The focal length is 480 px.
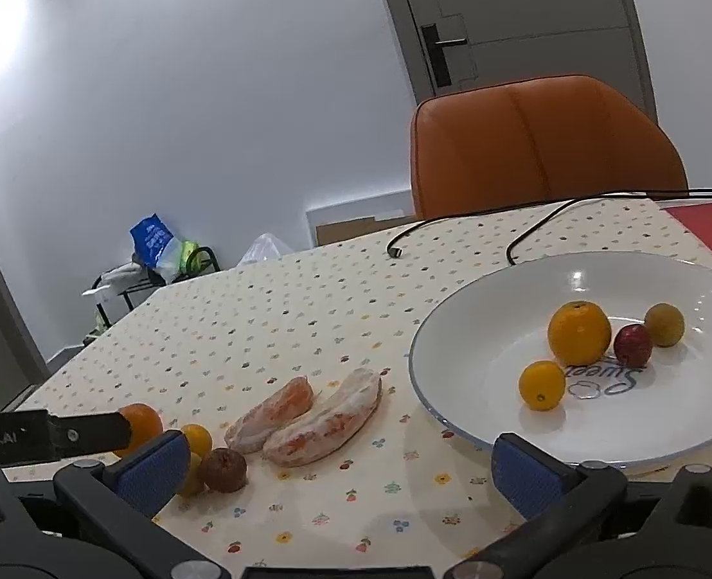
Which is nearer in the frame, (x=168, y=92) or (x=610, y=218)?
(x=610, y=218)

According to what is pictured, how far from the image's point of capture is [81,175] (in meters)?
2.05

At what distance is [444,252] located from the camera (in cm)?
50.5

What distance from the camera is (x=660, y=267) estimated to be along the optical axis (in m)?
0.28

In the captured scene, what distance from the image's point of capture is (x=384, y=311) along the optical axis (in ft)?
1.34

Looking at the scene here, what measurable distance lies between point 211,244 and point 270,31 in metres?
0.96

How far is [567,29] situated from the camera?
1.42 meters

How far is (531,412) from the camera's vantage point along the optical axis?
238mm

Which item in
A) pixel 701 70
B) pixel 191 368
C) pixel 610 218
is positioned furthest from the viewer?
pixel 701 70

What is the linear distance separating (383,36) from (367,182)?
1.878 ft

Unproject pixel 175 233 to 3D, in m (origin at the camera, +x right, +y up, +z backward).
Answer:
(-0.823, 0.265, -2.087)

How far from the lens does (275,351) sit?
39.7cm

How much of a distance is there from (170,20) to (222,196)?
815mm

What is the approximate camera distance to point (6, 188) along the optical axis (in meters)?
2.18

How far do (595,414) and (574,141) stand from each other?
615 mm

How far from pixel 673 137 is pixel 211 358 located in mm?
1689

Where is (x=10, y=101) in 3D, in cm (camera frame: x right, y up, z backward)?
(-184.1, 105.5, -194.8)

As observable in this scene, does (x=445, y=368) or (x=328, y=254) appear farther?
(x=328, y=254)

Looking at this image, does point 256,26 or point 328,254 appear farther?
point 256,26

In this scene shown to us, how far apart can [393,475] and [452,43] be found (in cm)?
166.6

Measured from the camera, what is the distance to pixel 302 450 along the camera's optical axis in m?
0.25

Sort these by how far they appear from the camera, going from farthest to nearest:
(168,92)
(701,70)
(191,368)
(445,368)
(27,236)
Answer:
(27,236) > (168,92) > (701,70) > (191,368) > (445,368)

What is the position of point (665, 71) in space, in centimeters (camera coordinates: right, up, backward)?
(105.6, 76.2, -126.2)
